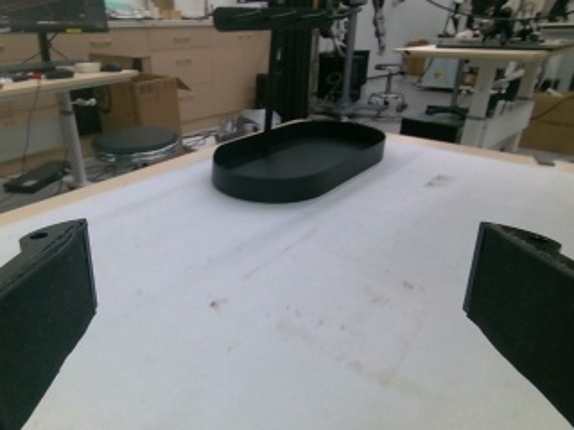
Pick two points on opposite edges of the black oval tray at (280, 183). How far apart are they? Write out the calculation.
True span ≈ 23.1 cm
Opposite edges: (212, 161), (379, 161)
Apparent span = 379 - 212 = 167 px
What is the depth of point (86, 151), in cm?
227.2
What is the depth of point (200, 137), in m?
3.001
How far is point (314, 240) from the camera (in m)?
0.357
